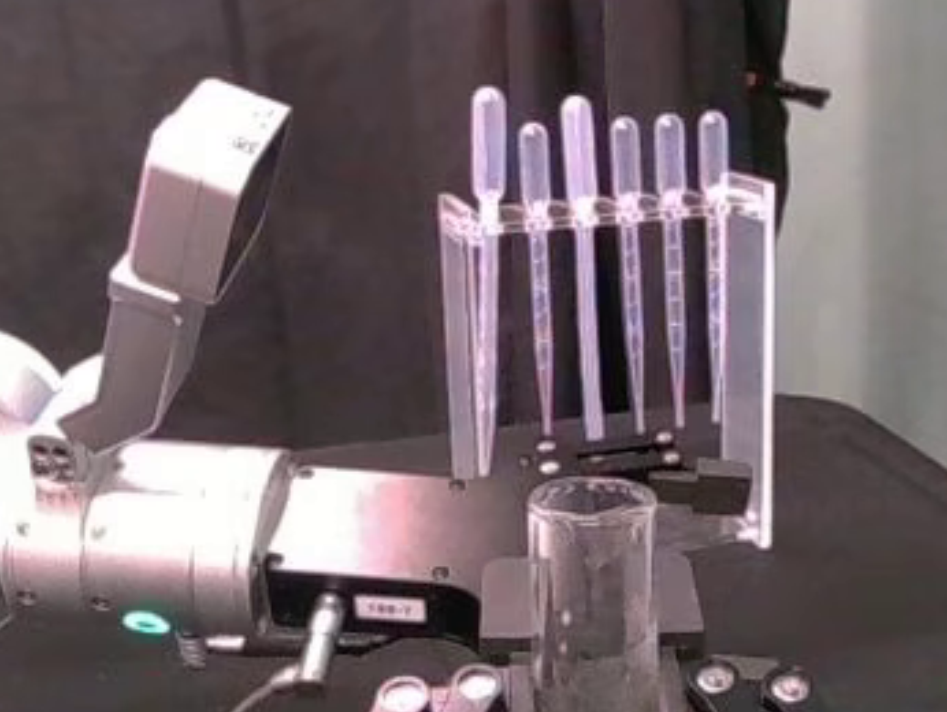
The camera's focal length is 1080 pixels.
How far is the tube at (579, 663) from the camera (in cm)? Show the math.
Actual span: about 1.7 cm
Opposite edges: (533, 664), (659, 663)
Apparent span = sqrt((659 - 533)^2 + (664 - 663)^2) = 126 px
Depth = focal length * actual span / apparent span = 1080 * 1.7 / 126 = 14.6 cm
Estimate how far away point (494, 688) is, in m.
0.144
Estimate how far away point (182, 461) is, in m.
0.333
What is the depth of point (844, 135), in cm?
130.6
